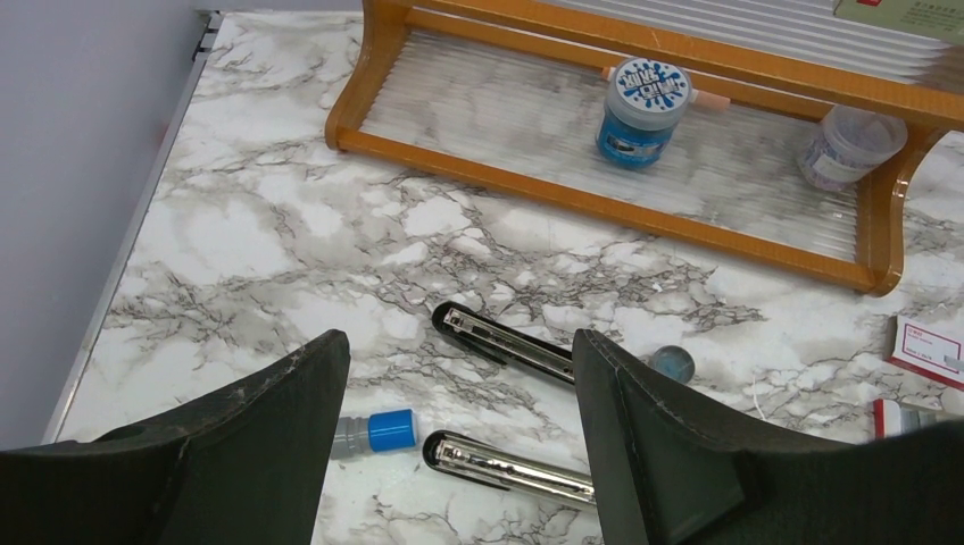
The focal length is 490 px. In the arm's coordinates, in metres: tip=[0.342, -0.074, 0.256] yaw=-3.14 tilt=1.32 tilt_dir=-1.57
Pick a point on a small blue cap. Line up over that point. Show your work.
Small blue cap: at (390, 425)
Going straight down, the gripper lands at: (470, 438)
Gap right in the image ≈ -0.057 m
Gap up in the image ≈ 0.009 m
Image right, in the arm's axes = (cos(yaw), sin(yaw)) = (cos(-3.14), sin(-3.14)) = (-1.000, -0.002)
Image up, in the arm's axes = (-sin(yaw), cos(yaw)) = (0.002, -1.000)
Move = gap right × image right + gap up × image up = -0.057 × (-1.000, -0.002) + 0.009 × (0.002, -1.000) = (0.057, -0.009) m
New position = tip + move = (0.342, -0.074) + (0.057, -0.009) = (0.399, -0.083) m
Distance to move = √(0.057² + (-0.009)²) = 0.058 m
Lined up already (within 0.02 m)? 0.058 ≥ 0.02, so no
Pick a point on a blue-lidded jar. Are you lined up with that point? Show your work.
Blue-lidded jar: at (650, 87)
Going straight down, the gripper lands at: (470, 438)
Gap right in the image ≈ 0.142 m
Gap up in the image ≈ 0.262 m
Image right, in the arm's axes = (cos(yaw), sin(yaw)) = (cos(-3.14), sin(-3.14)) = (-1.000, -0.002)
Image up, in the arm's axes = (-sin(yaw), cos(yaw)) = (0.002, -1.000)
Move = gap right × image right + gap up × image up = 0.142 × (-1.000, -0.002) + 0.262 × (0.002, -1.000) = (-0.141, -0.262) m
New position = tip + move = (0.342, -0.074) + (-0.141, -0.262) = (0.201, -0.336) m
Distance to move = √((-0.141)² + (-0.262)²) = 0.298 m
Lined up (within 0.02 m)? 0.298 ≥ 0.02, so no
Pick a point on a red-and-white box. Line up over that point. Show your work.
Red-and-white box: at (925, 352)
Going straight down, the gripper lands at: (470, 438)
Gap right in the image ≈ 0.356 m
Gap up in the image ≈ 0.064 m
Image right, in the arm's axes = (cos(yaw), sin(yaw)) = (cos(-3.14), sin(-3.14)) = (-1.000, -0.002)
Image up, in the arm's axes = (-sin(yaw), cos(yaw)) = (0.002, -1.000)
Move = gap right × image right + gap up × image up = 0.356 × (-1.000, -0.002) + 0.064 × (0.002, -1.000) = (-0.356, -0.065) m
New position = tip + move = (0.342, -0.074) + (-0.356, -0.065) = (-0.014, -0.139) m
Distance to move = √((-0.356)² + (-0.065)²) = 0.362 m
Lined up already (within 0.02 m)? 0.362 ≥ 0.02, so no
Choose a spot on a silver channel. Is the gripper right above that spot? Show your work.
Silver channel: at (470, 326)
Going straight down, the gripper lands at: (470, 438)
Gap right in the image ≈ -0.002 m
Gap up in the image ≈ 0.081 m
Image right, in the arm's axes = (cos(yaw), sin(yaw)) = (cos(-3.14), sin(-3.14)) = (-1.000, -0.002)
Image up, in the arm's axes = (-sin(yaw), cos(yaw)) = (0.002, -1.000)
Move = gap right × image right + gap up × image up = -0.002 × (-1.000, -0.002) + 0.081 × (0.002, -1.000) = (0.002, -0.081) m
New position = tip + move = (0.342, -0.074) + (0.002, -0.081) = (0.344, -0.155) m
Distance to move = √(0.002² + (-0.081)²) = 0.081 m
Lined up (within 0.02 m)? 0.081 ≥ 0.02, so no
